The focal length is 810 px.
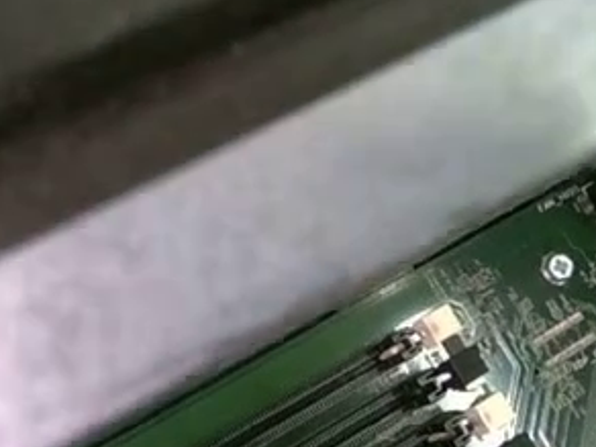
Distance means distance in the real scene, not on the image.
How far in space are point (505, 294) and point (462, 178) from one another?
166 millimetres

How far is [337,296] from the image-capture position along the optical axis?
28 millimetres

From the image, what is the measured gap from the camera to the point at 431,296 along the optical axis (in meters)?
0.186

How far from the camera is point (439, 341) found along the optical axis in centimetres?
16.5

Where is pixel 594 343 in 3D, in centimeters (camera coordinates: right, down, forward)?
(6.9, 2.8, 19.0)

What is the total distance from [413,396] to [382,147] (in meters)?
0.150

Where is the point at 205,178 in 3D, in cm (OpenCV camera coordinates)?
(-0.3, -0.2, 2.8)

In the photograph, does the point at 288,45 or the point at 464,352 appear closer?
the point at 288,45

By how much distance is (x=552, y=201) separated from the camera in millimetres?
199

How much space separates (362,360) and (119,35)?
0.153 metres

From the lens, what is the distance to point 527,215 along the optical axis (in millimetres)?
197

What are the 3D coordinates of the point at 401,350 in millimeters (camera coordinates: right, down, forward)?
(22, 27, 171)

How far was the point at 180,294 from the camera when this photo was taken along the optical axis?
27mm

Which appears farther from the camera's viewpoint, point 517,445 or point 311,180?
point 517,445

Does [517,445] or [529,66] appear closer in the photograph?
[529,66]

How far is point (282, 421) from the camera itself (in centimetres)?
17.0

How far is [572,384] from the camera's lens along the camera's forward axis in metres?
0.186

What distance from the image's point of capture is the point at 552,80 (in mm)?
32

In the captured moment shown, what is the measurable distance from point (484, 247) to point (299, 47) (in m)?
0.168

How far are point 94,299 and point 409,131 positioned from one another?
13 mm
